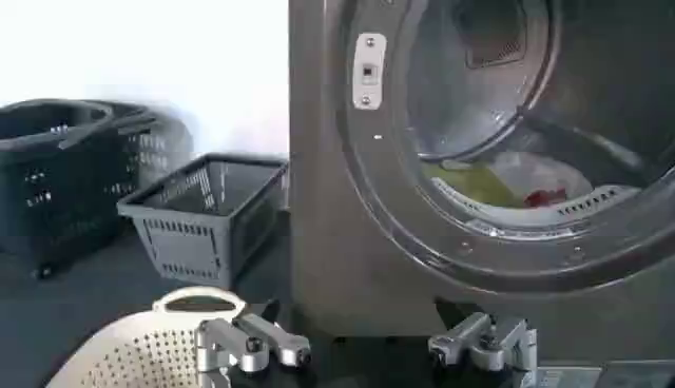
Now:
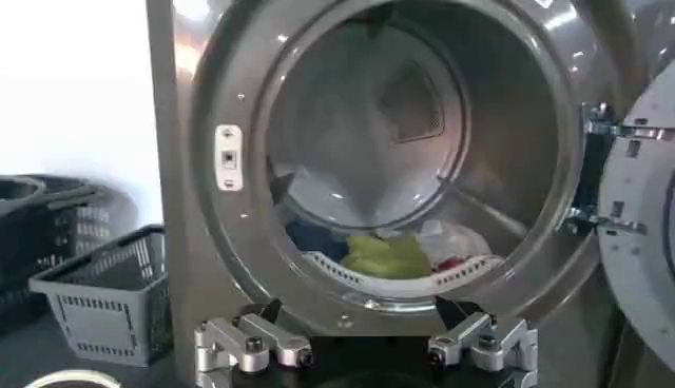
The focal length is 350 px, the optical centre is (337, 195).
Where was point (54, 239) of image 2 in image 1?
[125, 166]
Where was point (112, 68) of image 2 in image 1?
out of view
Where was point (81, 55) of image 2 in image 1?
out of view
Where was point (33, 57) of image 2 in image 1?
out of view
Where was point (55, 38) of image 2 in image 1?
out of view
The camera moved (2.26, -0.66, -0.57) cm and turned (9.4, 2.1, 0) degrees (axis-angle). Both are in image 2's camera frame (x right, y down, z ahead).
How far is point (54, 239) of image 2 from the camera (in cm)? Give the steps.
Same point in image 1: (125, 166)
Lens distortion: small
Corrected for the turn = (125, 166) rotated by (-9.4, -2.1, 0) degrees = (107, 224)
Parallax in x = 107 - 54 = 53 px
Pixels from centre = 107 - 337 = -230 px
Depth = (focal length * move right - pixels from centre * move ahead) / parallax = (350 * 2.26 - (-230) * (-0.57)) / 53 = (791 - 131.1) / 53 = 659.9 / 53 = 12.5 cm
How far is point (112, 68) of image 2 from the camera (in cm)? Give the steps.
Same point in image 1: out of view, so can't triangulate
Estimated depth ≈ 13.4 cm
